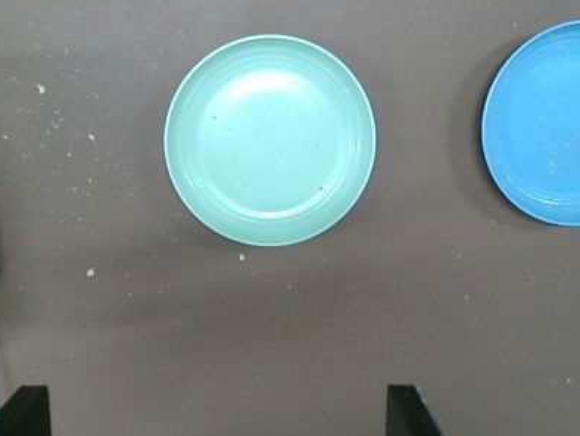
Seen from the camera, point 187,202 lies at a depth of 537 mm.
The 3D distance between point 542,298 and point 187,202 comes to 383 mm.
The distance from the camera to point 58,89 is 527 mm.
